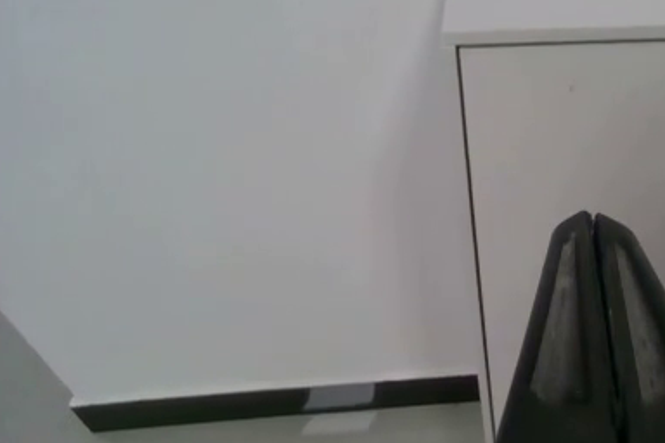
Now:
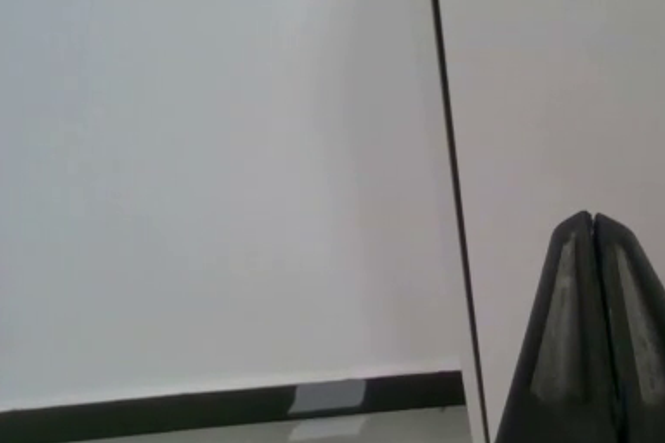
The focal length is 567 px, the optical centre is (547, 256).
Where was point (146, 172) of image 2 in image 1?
[233, 239]
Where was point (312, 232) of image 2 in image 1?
[350, 278]
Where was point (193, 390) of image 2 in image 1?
[253, 394]
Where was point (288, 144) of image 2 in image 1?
[336, 220]
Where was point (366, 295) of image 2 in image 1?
[389, 322]
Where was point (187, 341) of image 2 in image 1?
[252, 357]
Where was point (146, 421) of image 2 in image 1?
[216, 418]
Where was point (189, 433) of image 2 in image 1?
[249, 427]
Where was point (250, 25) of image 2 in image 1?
[314, 145]
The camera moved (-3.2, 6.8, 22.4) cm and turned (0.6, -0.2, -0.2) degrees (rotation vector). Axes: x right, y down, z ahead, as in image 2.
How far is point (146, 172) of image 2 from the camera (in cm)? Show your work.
In image 1: (233, 239)
Lens distortion: small
With the camera's turn undone = (233, 239) rotated by (-0.6, 0.2, 0.2) degrees = (236, 244)
Disparity in x = 236 - 146 = 90 px
Pixels from centre = 236 - 547 = -311 px
Depth = (focal length × move right - pixels from centre × move ahead) / disparity = (567 × (-3.2) - (-311) × 22.4) / 90 = (-1814.4 - (-6966.4)) / 90 = 5152 / 90 = 57.2 cm
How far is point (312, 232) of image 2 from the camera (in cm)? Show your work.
In image 1: (350, 278)
Lens distortion: small
With the camera's turn undone = (350, 278) rotated by (-0.6, 0.2, 0.2) degrees = (352, 283)
Disparity in y = 283 - 232 = 51 px
Pixels from centre = 283 - 256 = 27 px
Depth = (focal length × move down - pixels from centre × move ahead) / disparity = (567 × 6.8 - 27 × 22.4) / 51 = (3855.6 - 604.8) / 51 = 3250.8 / 51 = 63.7 cm
